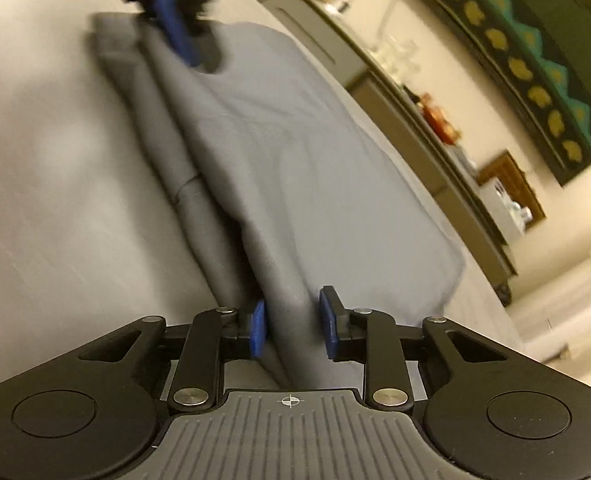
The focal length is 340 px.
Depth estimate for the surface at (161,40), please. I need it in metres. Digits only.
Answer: 0.150
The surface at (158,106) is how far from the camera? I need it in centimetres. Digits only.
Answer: 15.0
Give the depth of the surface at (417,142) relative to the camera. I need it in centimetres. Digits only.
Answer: 127.8
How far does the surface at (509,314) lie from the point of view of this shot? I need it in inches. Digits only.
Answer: 61.5
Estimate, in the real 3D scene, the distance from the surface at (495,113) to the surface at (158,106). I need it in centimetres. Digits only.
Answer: 173.2
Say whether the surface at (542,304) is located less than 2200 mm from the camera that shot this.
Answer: Yes.
